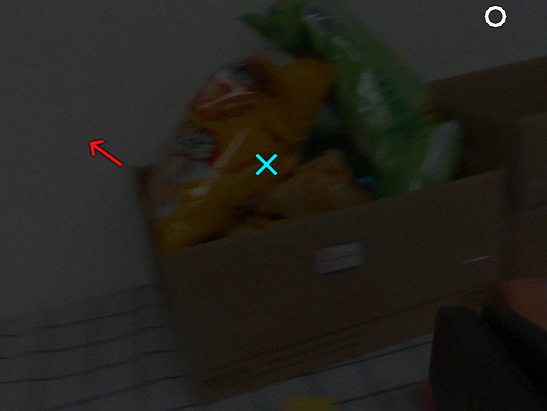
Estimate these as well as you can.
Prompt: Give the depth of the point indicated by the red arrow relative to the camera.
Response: about 0.544 m

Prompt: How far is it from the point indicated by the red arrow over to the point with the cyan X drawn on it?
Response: about 0.212 m

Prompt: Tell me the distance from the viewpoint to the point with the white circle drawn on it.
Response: about 0.623 m

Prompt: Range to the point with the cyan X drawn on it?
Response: about 0.442 m

